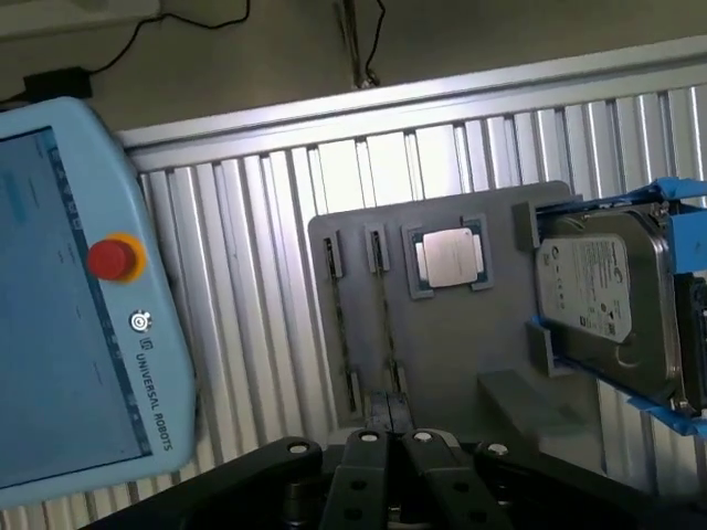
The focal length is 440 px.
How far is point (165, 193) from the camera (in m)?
0.36
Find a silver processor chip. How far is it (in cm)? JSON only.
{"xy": [450, 260], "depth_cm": 33.1}
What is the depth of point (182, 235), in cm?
36.8
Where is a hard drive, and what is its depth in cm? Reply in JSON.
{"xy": [602, 292], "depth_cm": 24.6}
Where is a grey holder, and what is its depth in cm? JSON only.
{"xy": [485, 332], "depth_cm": 34.7}
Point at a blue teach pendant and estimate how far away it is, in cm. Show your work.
Location: (67, 310)
Edges: (98, 118), (98, 488)
Apparent size = 488 - 118 = 370 px
Actual size ~ 28.8 cm
Depth = focal length * actual size / apparent size = 440 * 28.8 / 370 = 34.2 cm
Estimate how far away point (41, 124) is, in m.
0.32
